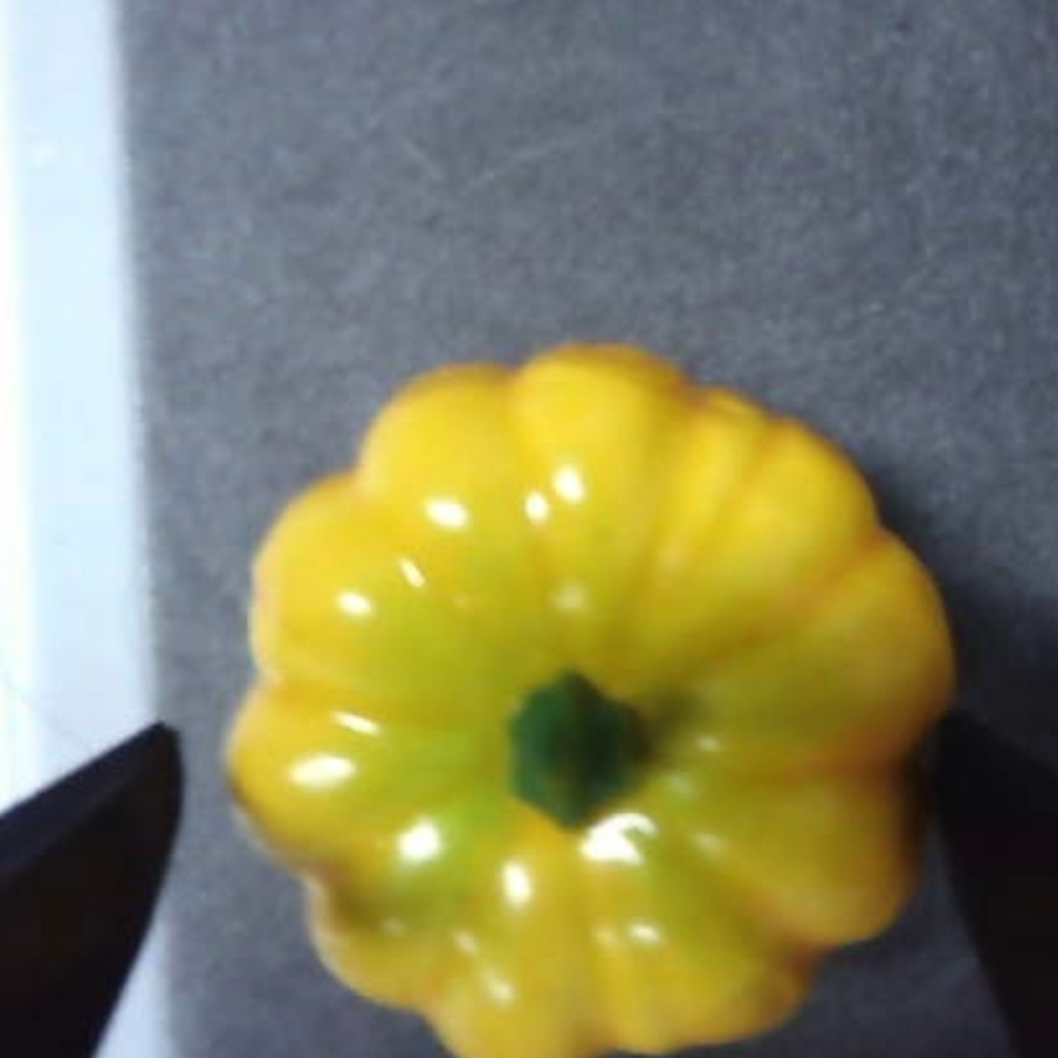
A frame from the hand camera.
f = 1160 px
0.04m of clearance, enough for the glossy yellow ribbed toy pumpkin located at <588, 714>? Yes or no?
no
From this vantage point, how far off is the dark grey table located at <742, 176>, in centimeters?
From the viewpoint of this photo, the dark grey table located at <742, 176> is 16.4cm away.
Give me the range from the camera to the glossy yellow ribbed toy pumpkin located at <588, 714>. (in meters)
The distance from the camera to the glossy yellow ribbed toy pumpkin located at <588, 714> is 0.106m.
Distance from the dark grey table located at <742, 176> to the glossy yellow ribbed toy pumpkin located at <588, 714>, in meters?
Measured in 3D, the distance from the glossy yellow ribbed toy pumpkin located at <588, 714> to the dark grey table located at <742, 176> is 0.089m.
